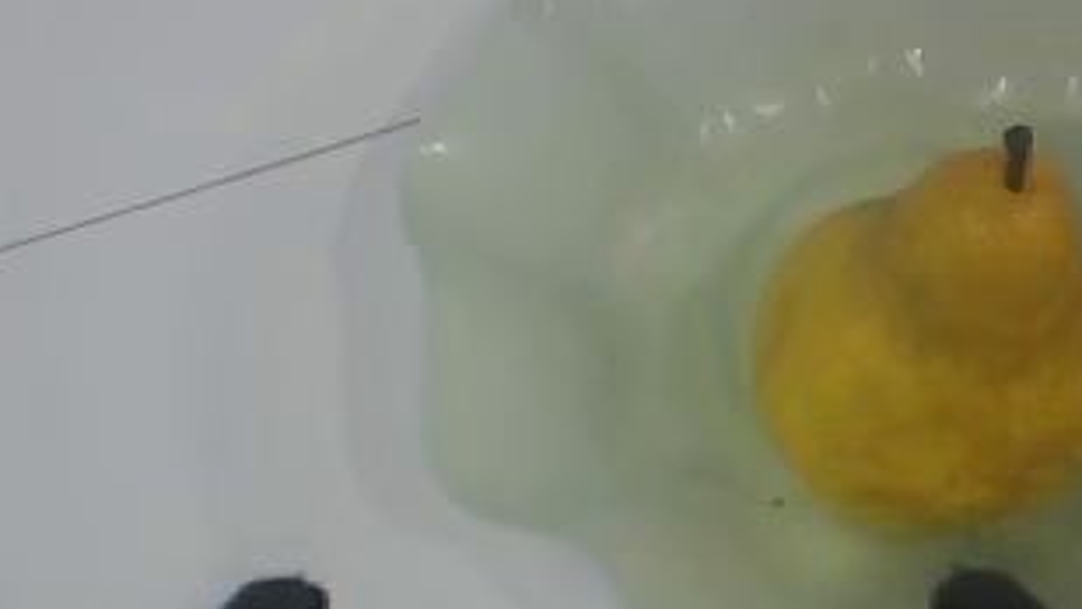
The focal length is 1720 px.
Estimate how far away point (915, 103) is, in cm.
42.1
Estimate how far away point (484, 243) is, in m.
0.381
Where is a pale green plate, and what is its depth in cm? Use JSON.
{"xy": [835, 1], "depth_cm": 42.0}
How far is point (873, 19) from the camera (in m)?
0.421
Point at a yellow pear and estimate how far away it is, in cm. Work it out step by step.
Pixel: (943, 351)
Opposite edges: (869, 200), (1011, 509)
Size in pixels = √((1011 - 869)² + (509 - 200)²) = 340 px
Actual size ≈ 6.6 cm
Depth = focal length × actual size / size in pixels = 1720 × 6.6 / 340 = 33.4 cm
